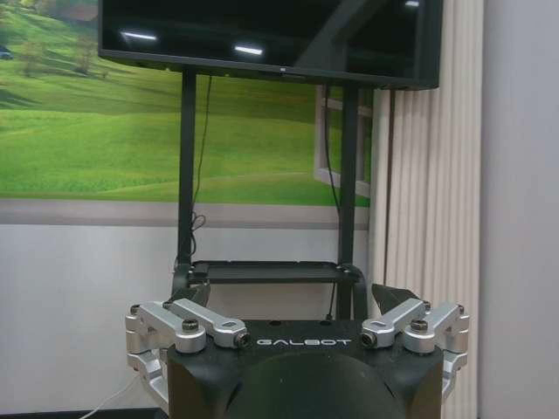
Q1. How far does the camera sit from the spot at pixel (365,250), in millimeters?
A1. 1237

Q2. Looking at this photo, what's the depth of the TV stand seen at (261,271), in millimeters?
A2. 1009

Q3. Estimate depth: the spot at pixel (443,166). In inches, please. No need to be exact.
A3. 44

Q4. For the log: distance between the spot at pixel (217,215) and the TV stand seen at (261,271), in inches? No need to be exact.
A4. 11

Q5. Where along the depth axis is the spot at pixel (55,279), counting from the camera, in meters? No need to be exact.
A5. 1.12

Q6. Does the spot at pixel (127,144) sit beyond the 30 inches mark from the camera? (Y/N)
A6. Y

